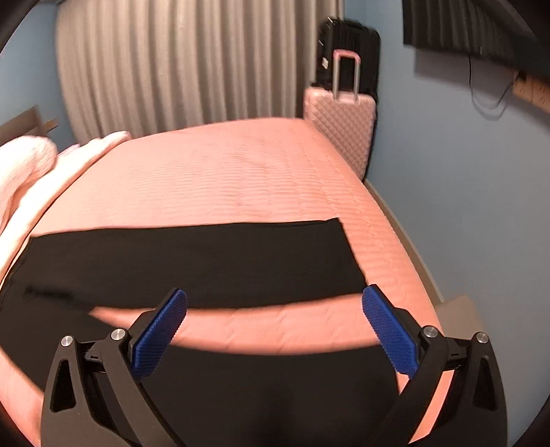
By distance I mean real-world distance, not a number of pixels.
The distance separating the spot at (387, 105) and the spot at (329, 116) is roughly 367 millimetres.
Between the spot at (390, 377) and the spot at (137, 273), the lens is nearest to the spot at (390, 377).
Of the spot at (173, 367) and the spot at (329, 116), the one nearer the lens is the spot at (173, 367).
The spot at (115, 109) appears at a camera distance of 1242 millimetres.
The spot at (387, 105) sits 1013 millimetres from the camera.
